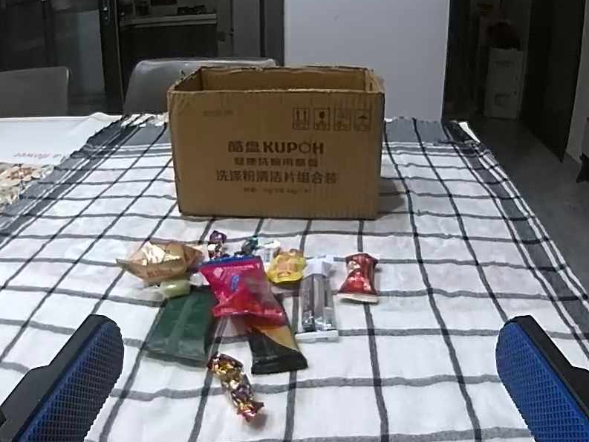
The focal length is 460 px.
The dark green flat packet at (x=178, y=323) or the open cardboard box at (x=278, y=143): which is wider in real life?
the open cardboard box

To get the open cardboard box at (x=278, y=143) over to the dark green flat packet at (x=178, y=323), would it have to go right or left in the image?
left

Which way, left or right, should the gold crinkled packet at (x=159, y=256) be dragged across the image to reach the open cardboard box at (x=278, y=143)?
right

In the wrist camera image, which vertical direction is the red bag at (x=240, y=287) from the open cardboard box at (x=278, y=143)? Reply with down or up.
down

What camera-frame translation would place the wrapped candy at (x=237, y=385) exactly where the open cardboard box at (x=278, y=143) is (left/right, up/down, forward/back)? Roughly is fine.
0.02 m right; 0.18 m up; 0.20 m forward

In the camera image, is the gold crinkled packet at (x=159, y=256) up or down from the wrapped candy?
up

